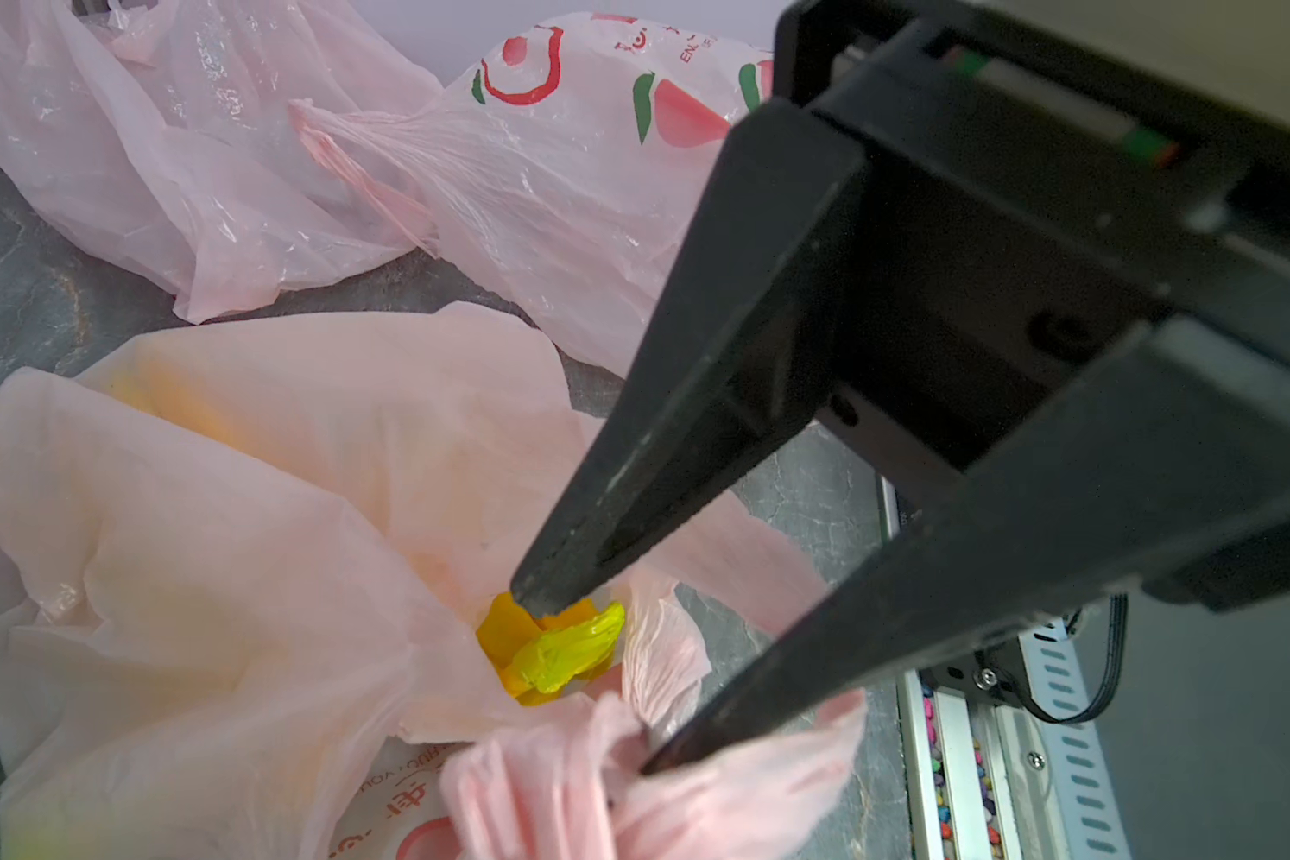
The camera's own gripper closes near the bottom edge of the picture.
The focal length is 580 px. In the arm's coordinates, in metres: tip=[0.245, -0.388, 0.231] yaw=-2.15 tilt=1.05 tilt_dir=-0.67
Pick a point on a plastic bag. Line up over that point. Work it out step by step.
Plastic bag: pixel (554, 160)
Going straight down, the gripper lands at: (571, 839)
Error right in the picture ≈ 0.005 m (as if seen from straight overhead; perspective puts the point's pixel left of the landing spot)
Error up in the picture ≈ 0.354 m
Picture right, in the arm's axes = (cos(yaw), sin(yaw)) = (cos(-2.15), sin(-2.15)) = (-0.547, -0.837)
Picture up, in the arm's axes = (-sin(yaw), cos(yaw)) = (0.837, -0.547)
Move = error right · picture right + error up · picture up = 0.005 · (-0.547, -0.837) + 0.354 · (0.837, -0.547) = (0.294, -0.198) m
New position = tip + move = (0.245, -0.388) + (0.294, -0.198) = (0.539, -0.586) m
Length of the move = √(0.294² + (-0.198)²) = 0.354 m
Lined up already (within 0.02 m)? 0.354 ≥ 0.02, so no
